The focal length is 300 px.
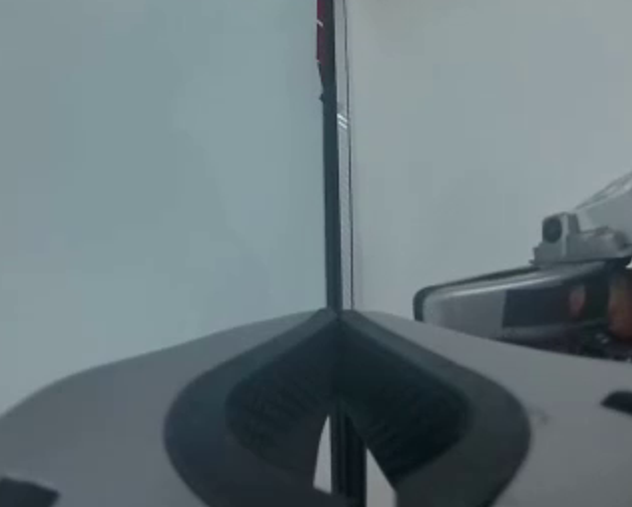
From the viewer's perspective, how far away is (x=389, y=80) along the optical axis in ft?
3.28

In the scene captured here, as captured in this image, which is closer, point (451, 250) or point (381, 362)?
point (381, 362)

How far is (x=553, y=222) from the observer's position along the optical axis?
18.2 cm

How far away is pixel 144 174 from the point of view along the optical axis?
0.16 m

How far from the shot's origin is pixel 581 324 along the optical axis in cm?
13.8

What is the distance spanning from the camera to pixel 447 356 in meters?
0.08

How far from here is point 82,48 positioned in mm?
116

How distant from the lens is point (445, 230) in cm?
89.0

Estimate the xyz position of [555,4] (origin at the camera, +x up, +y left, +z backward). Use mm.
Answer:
(776, -822, -598)

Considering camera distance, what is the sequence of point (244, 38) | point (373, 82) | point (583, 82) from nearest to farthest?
point (244, 38) < point (583, 82) < point (373, 82)

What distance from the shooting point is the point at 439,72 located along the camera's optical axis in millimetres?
880

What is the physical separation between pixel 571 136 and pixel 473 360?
95.5cm

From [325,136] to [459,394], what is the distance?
254mm

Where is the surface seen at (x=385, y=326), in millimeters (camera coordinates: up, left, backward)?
(-25, -23, -103)

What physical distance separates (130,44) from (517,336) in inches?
10.79

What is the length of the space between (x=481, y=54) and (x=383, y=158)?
1.686ft

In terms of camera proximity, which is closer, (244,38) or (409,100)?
(244,38)

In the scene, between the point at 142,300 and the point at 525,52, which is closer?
the point at 142,300

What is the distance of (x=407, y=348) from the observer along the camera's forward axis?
0.281 feet

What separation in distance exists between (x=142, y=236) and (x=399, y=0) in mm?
1412

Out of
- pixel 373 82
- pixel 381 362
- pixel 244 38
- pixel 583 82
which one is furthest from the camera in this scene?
pixel 373 82

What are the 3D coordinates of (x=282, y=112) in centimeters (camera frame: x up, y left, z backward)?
(11.8, 3.1, -23.6)
